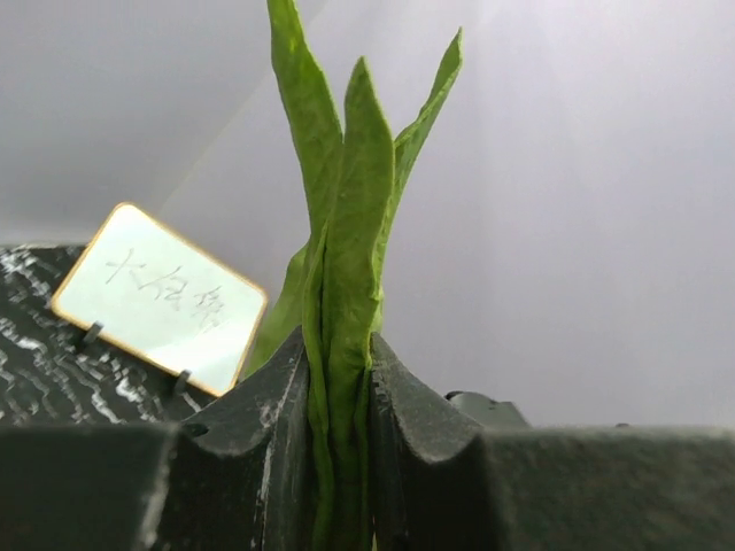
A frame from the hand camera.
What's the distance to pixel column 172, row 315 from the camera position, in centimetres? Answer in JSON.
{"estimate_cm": 76.8}
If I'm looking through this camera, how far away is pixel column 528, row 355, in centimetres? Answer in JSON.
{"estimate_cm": 80.8}
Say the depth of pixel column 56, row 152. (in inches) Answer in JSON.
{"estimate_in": 26.9}
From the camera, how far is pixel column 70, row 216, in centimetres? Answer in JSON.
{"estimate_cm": 80.7}
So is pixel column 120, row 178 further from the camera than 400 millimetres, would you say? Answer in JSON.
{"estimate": true}
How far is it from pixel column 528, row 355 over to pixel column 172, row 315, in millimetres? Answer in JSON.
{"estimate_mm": 571}
